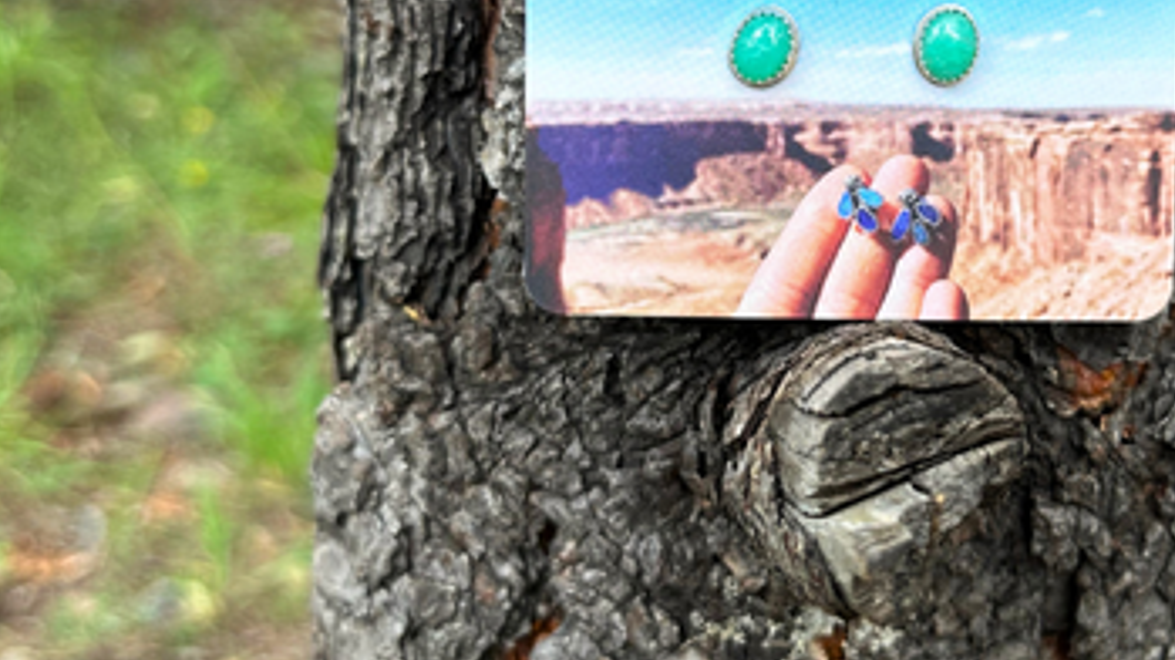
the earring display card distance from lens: 0.338 meters
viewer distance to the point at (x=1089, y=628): 0.362 meters
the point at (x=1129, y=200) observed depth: 0.342 meters
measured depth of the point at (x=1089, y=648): 0.363 meters
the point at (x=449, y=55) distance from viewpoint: 0.356 meters
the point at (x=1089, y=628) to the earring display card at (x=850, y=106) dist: 0.088 meters
